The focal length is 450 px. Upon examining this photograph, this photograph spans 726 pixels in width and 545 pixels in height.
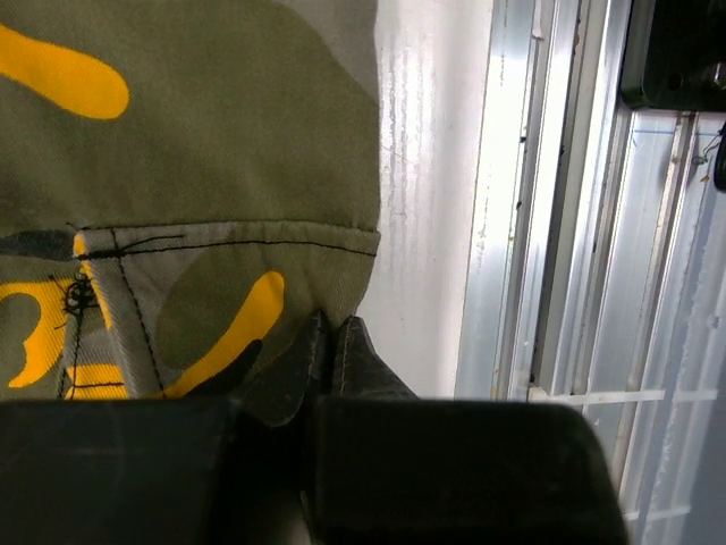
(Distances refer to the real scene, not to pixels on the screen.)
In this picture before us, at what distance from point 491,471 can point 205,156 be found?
12.5 centimetres

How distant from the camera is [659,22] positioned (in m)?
0.159

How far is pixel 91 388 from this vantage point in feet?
0.455

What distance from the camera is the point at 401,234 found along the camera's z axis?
0.166 m

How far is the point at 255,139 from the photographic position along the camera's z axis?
0.135m

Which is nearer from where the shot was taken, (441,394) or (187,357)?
(441,394)

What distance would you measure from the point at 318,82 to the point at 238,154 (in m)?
0.033

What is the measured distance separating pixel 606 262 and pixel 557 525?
7.37 inches

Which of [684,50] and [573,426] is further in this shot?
[684,50]

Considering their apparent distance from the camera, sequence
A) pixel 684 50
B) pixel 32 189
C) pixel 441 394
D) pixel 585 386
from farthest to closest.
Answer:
pixel 585 386
pixel 684 50
pixel 32 189
pixel 441 394

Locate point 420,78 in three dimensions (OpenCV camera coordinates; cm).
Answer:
(2.3, -6.9, 15.4)

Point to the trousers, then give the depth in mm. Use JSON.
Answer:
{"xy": [204, 149], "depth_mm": 132}

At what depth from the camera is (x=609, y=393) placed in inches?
8.12

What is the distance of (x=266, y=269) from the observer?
0.463 ft

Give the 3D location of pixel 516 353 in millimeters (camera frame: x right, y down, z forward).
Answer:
(70, 33, 192)

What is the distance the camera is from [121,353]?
136mm

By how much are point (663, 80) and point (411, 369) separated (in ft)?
0.511

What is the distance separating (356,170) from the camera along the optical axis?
144mm
